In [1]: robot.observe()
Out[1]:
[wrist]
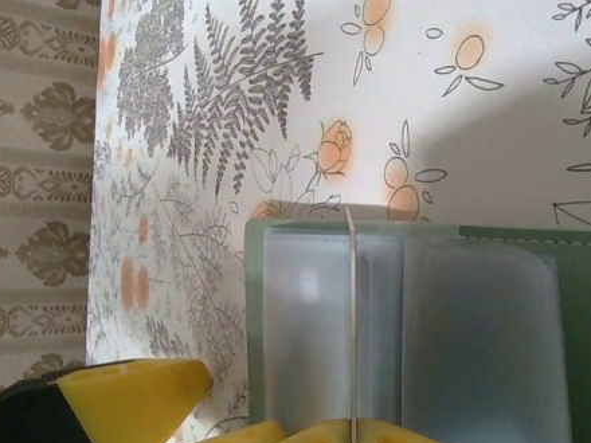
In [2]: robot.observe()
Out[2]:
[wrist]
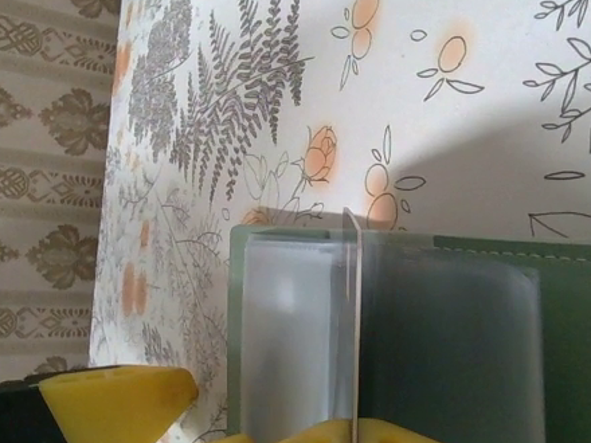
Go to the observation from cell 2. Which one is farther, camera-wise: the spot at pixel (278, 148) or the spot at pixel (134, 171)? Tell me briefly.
Probably the spot at pixel (134, 171).
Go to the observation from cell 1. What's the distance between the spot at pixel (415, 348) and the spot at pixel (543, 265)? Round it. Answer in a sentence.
That's roughly 3 cm.
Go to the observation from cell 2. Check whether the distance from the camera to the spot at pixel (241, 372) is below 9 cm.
No.
